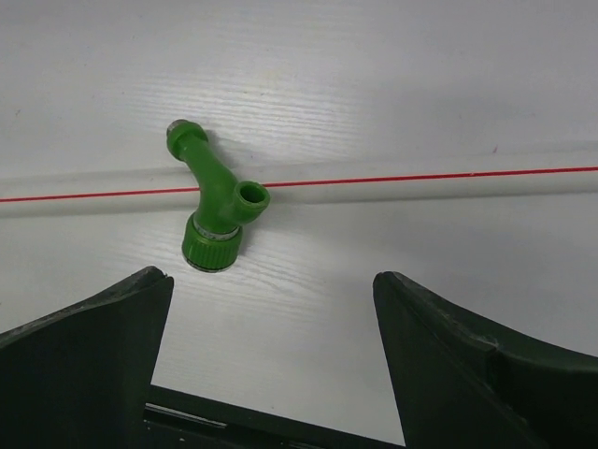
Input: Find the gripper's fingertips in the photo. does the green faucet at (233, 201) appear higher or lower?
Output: In the photo, the green faucet at (233, 201) appears higher than the gripper's fingertips.
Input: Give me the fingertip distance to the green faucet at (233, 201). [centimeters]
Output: Estimated at 8.4 centimetres.
